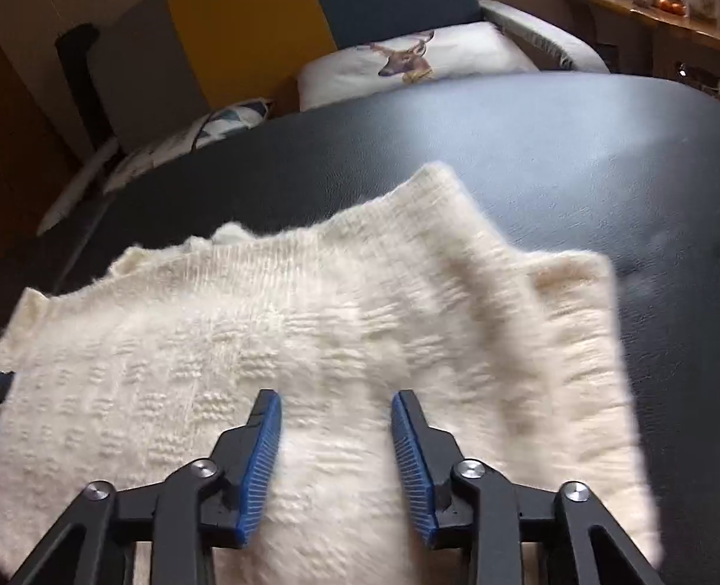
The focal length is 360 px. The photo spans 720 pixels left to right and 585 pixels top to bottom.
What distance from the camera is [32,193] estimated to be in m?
1.001

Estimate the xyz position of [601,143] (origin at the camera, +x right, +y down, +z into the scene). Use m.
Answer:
(0.229, -0.140, 0.264)

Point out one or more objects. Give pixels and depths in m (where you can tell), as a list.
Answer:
- cluttered wooden shelf (660,8)
- table (630,155): 0.249 m

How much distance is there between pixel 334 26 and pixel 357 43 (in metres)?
0.071

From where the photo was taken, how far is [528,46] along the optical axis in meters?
0.545

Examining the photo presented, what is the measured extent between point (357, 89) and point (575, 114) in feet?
1.487

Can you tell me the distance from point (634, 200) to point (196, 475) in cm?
31.6

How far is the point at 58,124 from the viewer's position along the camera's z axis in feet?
3.430

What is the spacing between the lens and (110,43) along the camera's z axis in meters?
0.693

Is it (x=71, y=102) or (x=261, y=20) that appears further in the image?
(x=71, y=102)

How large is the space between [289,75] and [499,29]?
1.713 feet

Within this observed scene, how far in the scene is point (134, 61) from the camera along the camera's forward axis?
734mm

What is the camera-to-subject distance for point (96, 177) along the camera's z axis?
0.849 m

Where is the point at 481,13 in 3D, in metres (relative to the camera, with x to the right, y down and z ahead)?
(0.295, -0.648, 0.627)

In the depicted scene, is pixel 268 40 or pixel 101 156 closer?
pixel 268 40

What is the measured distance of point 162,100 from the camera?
0.822 metres

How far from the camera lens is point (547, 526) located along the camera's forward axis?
2.80 inches

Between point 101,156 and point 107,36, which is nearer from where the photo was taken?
point 107,36
